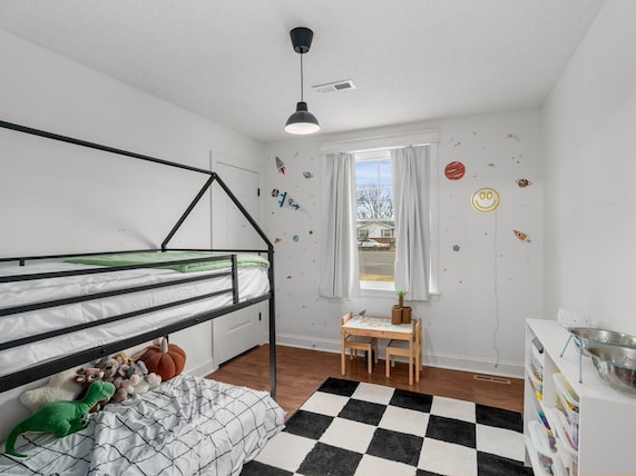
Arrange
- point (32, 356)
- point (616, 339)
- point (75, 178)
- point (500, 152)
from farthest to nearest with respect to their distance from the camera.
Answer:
point (500, 152)
point (75, 178)
point (616, 339)
point (32, 356)

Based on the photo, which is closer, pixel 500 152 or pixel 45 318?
pixel 45 318

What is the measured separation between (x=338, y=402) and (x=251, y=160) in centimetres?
266

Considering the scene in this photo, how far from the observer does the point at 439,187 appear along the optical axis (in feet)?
11.5

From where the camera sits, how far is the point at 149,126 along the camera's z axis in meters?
2.76

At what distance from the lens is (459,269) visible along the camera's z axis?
11.3 feet

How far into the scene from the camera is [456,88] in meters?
2.73

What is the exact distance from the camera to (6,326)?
1115 millimetres

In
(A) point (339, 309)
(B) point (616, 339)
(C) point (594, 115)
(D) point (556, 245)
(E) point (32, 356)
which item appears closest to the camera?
(E) point (32, 356)

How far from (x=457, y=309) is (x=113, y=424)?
2.94 m

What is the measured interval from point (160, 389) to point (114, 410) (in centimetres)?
33

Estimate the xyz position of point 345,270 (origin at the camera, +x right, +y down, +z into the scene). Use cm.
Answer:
(30, 36, 384)

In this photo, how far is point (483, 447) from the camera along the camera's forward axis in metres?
2.18

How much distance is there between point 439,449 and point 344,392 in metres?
0.94

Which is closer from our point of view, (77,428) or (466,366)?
(77,428)

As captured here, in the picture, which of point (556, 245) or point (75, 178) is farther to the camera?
point (556, 245)

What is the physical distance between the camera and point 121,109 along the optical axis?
2.53 meters

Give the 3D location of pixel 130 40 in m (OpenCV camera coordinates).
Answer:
(-1.06, -1.12, 1.99)

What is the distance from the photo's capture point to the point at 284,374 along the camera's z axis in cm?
333

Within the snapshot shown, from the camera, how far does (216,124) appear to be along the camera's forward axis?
3482 mm

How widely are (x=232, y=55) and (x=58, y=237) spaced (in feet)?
5.03

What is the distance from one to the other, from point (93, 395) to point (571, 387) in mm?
2384

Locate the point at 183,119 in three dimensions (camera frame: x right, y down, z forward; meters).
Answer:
(-1.18, -1.04, 3.08)
